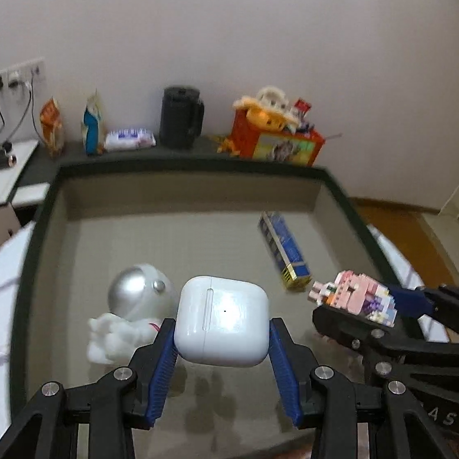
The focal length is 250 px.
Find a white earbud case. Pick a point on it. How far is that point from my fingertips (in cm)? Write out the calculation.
Where the fingertips would meet: at (220, 325), depth ≈ 13.1 cm
White earbud case: at (221, 321), depth ≈ 10.2 cm
Forward = object depth - fingertip depth = 10.2 - 13.1 = -2.9 cm
Right of the fingertips ≈ 0.1 cm
Down from the fingertips ≈ -1.0 cm
Distance = √(forward² + right² + down²) = √((-2.9)² + 0.1² + (-1.0)²) = 3.1 cm
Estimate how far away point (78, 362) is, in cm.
14.6
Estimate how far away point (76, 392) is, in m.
0.065
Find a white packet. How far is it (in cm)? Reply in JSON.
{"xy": [130, 138], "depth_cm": 83.1}
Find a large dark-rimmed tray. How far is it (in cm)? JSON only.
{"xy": [34, 253], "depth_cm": 14.0}
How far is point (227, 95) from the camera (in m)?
0.864
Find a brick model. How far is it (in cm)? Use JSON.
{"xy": [358, 300], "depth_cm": 14.9}
